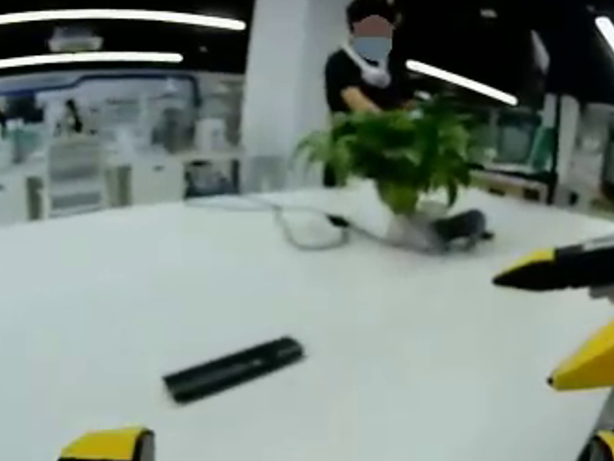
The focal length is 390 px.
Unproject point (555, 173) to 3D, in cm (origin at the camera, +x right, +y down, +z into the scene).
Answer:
(128.2, -31.3, 172.8)

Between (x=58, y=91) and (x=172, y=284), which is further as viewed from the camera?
(x=58, y=91)

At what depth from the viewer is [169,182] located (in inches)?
118.18

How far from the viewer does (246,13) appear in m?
4.419

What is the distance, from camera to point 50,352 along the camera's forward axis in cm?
37.3

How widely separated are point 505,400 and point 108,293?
0.549 m

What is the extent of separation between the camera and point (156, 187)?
2.940m

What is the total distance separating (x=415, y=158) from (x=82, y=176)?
262.3 cm

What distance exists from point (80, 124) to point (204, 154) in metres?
1.539

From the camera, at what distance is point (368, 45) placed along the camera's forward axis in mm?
1599

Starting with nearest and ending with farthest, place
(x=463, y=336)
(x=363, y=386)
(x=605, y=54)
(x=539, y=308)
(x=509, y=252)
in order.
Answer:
(x=363, y=386), (x=463, y=336), (x=539, y=308), (x=509, y=252), (x=605, y=54)

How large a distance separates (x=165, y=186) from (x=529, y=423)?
10.050 feet

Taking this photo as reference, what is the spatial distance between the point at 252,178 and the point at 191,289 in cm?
317.8

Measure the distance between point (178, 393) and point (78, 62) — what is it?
4.550 metres

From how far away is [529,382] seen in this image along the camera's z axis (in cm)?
34.1

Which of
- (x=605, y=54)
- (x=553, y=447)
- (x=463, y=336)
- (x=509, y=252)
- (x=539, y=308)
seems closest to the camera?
(x=553, y=447)

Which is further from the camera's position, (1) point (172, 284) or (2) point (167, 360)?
(1) point (172, 284)

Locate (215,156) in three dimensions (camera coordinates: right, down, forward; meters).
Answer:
(-0.807, -0.634, 3.303)

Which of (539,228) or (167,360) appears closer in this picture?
(167,360)

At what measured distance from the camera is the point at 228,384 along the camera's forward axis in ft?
1.154

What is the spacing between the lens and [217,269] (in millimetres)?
659

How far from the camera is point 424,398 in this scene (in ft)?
1.094

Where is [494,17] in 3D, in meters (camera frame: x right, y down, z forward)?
(1.972, -2.408, 3.513)
